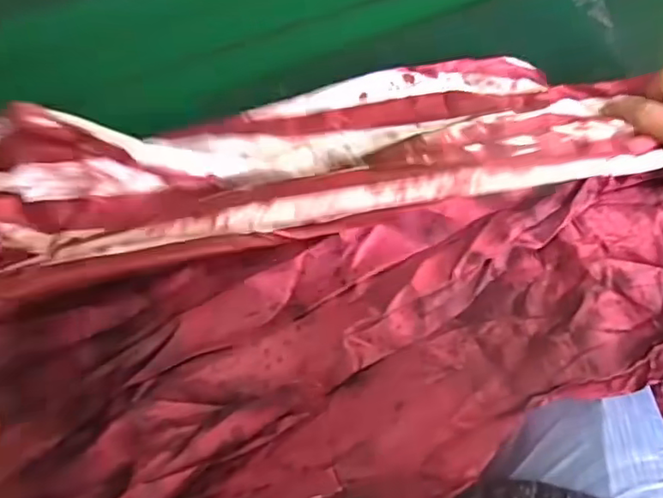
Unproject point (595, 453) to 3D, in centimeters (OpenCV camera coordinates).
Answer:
(24.7, 19.2, 52.4)

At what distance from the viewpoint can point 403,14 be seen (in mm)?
607

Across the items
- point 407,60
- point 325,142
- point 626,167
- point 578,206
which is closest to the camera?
point 626,167

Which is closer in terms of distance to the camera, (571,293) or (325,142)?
(571,293)

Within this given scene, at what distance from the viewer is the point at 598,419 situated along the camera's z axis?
0.533 metres

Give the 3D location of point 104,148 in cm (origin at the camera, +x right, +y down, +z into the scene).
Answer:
(-14.5, -6.9, 44.3)

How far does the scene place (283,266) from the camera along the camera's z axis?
465 mm

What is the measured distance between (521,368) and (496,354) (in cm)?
2.3

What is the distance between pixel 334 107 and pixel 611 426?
391mm

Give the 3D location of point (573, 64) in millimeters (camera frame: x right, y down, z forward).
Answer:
(241, -185, 546)

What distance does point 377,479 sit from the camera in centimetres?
38.2

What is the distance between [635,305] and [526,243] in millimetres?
92

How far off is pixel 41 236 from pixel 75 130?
0.236 ft

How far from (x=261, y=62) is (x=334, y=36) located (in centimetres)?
7.8

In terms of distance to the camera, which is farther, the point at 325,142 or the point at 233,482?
the point at 325,142

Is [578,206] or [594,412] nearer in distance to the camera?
[578,206]

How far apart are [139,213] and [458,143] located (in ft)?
0.798

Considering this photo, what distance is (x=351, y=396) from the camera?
410 mm

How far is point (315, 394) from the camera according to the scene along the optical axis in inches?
16.76

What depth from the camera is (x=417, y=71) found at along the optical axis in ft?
1.604

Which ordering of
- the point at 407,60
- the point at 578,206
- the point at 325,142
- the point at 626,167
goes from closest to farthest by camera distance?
the point at 626,167
the point at 578,206
the point at 325,142
the point at 407,60

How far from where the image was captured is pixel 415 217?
45.7cm

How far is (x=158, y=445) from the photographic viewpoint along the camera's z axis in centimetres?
45.0
